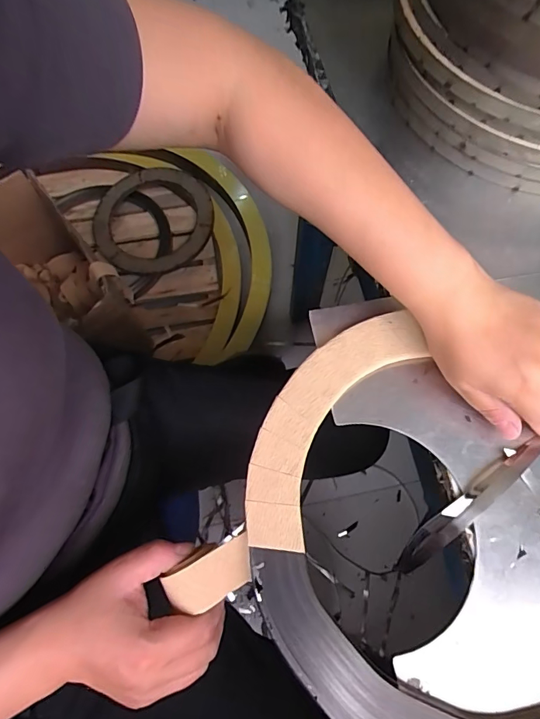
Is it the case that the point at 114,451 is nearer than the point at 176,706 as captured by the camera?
Yes

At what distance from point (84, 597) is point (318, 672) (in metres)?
0.162

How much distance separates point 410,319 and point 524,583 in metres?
0.207

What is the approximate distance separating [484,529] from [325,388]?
15.1 centimetres

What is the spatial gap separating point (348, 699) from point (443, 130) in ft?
1.569

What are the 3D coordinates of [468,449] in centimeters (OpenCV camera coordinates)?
(15.3, 6.9, 32.2)

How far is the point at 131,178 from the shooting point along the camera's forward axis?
1.214 m

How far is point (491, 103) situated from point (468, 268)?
0.616 feet

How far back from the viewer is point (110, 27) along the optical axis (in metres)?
0.222

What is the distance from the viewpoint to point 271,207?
116.4 centimetres

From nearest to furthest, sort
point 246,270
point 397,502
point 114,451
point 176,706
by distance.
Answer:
point 114,451 → point 176,706 → point 397,502 → point 246,270

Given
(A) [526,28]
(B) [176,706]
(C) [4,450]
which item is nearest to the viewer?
(C) [4,450]

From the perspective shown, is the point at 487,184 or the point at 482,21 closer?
the point at 482,21

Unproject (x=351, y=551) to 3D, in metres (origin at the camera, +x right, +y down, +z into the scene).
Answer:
(0.194, 0.458, 0.993)

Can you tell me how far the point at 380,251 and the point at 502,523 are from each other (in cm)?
21.6

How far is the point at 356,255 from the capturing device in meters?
0.306

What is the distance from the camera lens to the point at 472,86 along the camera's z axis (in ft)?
1.197

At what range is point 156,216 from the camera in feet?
3.878

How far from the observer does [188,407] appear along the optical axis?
0.486 m

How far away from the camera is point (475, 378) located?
292mm

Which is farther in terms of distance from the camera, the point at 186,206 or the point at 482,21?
the point at 186,206

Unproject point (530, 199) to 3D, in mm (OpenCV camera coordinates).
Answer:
(260, -160, 416)

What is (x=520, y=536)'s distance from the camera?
30.2cm
